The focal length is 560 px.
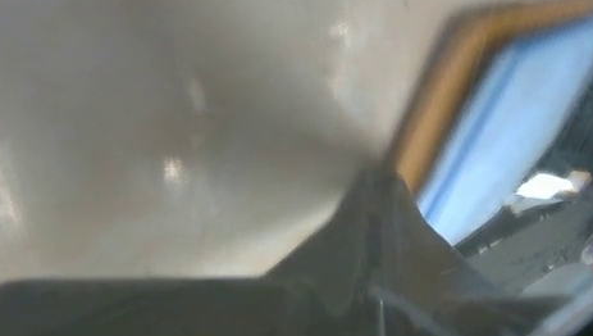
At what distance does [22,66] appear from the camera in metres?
0.07

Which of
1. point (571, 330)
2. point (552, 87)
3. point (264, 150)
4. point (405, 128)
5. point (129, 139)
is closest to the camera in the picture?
point (571, 330)

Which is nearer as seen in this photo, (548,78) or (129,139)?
(129,139)

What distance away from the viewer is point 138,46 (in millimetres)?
82

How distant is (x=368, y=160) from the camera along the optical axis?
5.50 inches

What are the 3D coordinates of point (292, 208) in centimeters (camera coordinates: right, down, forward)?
(0.0, 1.0, 13.9)

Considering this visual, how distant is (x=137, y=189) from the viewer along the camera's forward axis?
106 mm

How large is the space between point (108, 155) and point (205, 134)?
0.055 ft

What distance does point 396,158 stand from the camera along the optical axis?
146 mm

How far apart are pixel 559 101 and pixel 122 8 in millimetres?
144

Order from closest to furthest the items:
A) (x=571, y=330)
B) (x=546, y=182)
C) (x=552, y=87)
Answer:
(x=571, y=330), (x=552, y=87), (x=546, y=182)

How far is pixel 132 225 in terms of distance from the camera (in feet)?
0.37

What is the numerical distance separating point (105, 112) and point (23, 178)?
16 mm

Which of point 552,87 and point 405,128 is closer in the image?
point 405,128

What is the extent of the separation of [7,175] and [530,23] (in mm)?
114

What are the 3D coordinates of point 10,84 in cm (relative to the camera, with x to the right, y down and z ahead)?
(-3.7, -1.1, 7.7)

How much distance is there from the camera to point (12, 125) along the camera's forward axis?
8.2 centimetres

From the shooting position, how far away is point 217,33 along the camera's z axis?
0.285 feet

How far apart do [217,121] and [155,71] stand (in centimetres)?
1.8

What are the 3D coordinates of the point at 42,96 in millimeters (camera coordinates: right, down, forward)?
(-34, -10, 81)

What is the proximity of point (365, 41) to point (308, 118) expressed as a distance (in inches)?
0.79

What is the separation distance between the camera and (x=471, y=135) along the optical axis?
0.16m

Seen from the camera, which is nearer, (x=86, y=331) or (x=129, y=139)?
(x=86, y=331)
